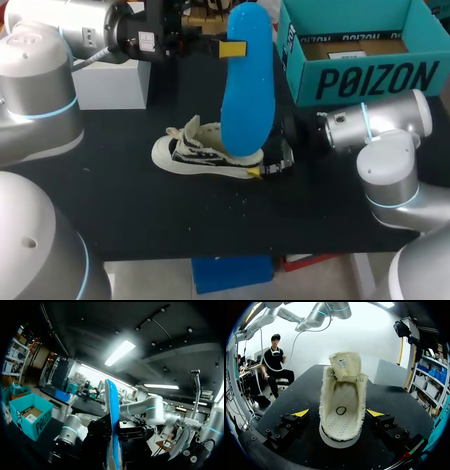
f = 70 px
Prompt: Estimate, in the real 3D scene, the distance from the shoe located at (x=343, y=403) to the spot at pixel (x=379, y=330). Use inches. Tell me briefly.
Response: It comes to 67.3 in.

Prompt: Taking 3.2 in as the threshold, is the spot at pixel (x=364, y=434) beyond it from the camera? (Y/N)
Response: Y.

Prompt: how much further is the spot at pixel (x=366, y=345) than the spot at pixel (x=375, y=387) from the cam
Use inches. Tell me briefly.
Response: About 36.5 in.

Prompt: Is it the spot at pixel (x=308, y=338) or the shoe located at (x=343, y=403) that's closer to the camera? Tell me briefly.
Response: It looks like the shoe located at (x=343, y=403) is nearer.

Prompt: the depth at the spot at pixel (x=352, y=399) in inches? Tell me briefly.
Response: 8.6 in from the camera.

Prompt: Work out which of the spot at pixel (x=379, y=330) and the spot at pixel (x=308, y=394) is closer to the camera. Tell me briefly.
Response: The spot at pixel (x=308, y=394) is closer.

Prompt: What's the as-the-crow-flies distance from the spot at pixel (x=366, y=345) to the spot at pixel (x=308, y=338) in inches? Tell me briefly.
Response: Straight line: 45.7 in.

